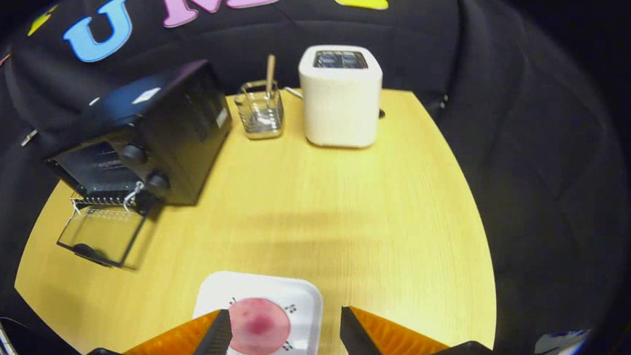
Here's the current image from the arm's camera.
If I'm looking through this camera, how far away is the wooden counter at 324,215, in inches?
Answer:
Roughly 13.0 inches
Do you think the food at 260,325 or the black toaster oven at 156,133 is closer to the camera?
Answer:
The food
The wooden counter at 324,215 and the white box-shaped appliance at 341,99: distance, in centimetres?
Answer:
Roughly 19.8 centimetres
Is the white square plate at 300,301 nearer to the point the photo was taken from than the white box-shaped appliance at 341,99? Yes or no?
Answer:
Yes
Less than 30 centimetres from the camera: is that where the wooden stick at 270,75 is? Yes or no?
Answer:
No
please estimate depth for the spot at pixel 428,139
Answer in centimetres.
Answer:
Roughly 43.2 centimetres
